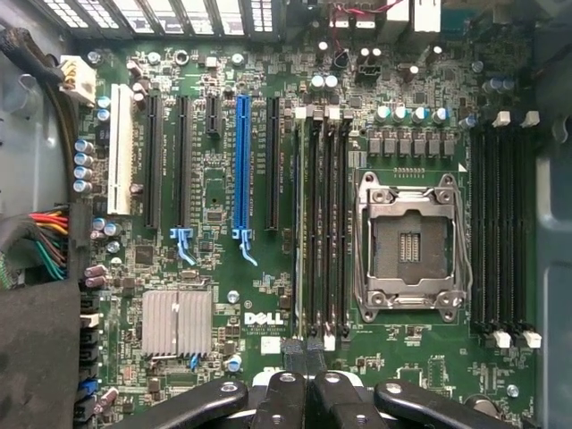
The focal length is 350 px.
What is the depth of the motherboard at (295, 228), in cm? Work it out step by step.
True span ≈ 30.3 cm
Edges: (92, 232), (532, 225)
Apparent span = √((532 - 92)² + (232 - 225)²) = 440 px
Depth = focal length × true span / apparent span = 350 × 30.3 / 440 = 24.1 cm
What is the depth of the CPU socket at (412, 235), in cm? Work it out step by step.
True span ≈ 8.4 cm
Edges: (412, 187), (412, 309)
Apparent span = 309 - 187 = 122 px
Depth = focal length × true span / apparent span = 350 × 8.4 / 122 = 24.1 cm
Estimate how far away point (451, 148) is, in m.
0.24
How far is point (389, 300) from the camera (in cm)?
24.1
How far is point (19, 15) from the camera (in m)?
0.20
